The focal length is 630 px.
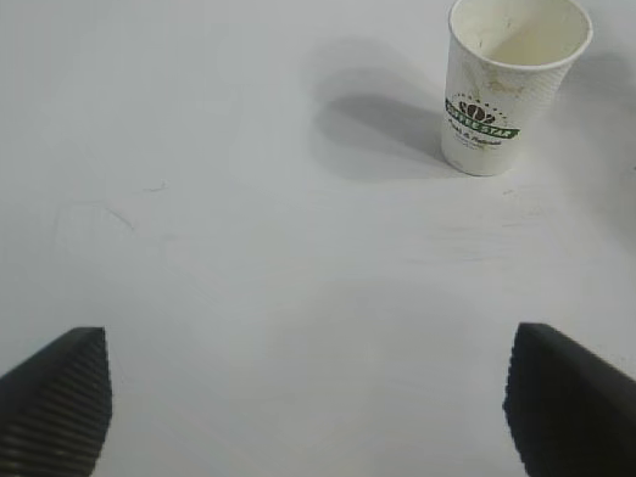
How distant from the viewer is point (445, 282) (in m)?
0.412

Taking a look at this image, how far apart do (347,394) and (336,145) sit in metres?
0.201

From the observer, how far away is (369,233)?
437mm

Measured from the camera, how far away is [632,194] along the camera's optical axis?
45.0 centimetres

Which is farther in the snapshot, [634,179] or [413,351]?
[634,179]

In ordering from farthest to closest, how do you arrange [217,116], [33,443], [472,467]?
[217,116] > [472,467] > [33,443]

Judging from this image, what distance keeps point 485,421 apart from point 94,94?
38.9 cm

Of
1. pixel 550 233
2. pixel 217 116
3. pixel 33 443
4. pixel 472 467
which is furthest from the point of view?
pixel 217 116

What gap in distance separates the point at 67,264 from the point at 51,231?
0.105 ft

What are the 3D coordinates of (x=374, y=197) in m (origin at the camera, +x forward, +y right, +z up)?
(0.455, 0.041, 0.030)

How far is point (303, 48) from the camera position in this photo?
0.551m

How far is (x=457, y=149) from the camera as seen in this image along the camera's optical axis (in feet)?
1.485

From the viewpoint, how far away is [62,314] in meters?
0.401

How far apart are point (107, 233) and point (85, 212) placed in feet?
0.086

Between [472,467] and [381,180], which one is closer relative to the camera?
[472,467]

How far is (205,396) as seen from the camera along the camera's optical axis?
0.371 meters

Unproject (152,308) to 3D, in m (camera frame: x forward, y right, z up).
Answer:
(0.404, -0.106, -0.045)

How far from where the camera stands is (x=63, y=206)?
449mm

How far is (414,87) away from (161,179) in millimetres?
222

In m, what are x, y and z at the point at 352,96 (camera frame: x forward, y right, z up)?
(0.516, 0.029, 0.118)

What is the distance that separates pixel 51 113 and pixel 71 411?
452 mm

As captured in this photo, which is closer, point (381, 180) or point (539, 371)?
point (539, 371)

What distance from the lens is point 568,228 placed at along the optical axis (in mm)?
435
